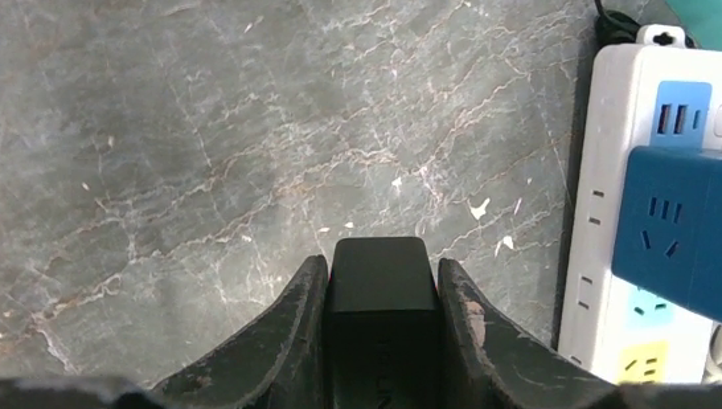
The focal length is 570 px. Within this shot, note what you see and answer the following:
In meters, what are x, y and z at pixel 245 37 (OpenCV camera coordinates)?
(-0.038, -0.056, 0.193)

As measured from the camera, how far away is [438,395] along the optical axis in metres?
0.11

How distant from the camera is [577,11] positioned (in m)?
0.26

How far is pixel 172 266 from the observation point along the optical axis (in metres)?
0.20

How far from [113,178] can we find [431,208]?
0.404 feet

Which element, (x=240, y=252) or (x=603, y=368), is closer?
(x=240, y=252)

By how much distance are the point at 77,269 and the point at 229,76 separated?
7.8cm

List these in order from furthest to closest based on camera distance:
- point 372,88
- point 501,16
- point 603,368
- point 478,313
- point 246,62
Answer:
point 603,368
point 501,16
point 372,88
point 246,62
point 478,313

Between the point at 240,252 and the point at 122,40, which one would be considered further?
the point at 240,252

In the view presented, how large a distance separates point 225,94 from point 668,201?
173 mm

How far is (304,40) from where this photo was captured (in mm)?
202

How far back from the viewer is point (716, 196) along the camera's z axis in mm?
199

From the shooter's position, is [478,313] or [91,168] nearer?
[478,313]

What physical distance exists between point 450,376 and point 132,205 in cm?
12.8

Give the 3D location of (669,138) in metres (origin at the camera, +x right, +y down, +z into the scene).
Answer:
(0.137, -0.029, 0.245)

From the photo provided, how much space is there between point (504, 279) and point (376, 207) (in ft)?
0.27

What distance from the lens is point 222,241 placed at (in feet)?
0.67

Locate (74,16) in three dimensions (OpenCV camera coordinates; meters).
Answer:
(-0.083, -0.055, 0.169)

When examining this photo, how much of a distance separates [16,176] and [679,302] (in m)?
0.23

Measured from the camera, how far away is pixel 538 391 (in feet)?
0.22

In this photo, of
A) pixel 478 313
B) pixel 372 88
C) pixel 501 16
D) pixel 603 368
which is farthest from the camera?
pixel 603 368

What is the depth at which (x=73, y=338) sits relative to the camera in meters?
0.19

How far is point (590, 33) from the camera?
10.43 inches
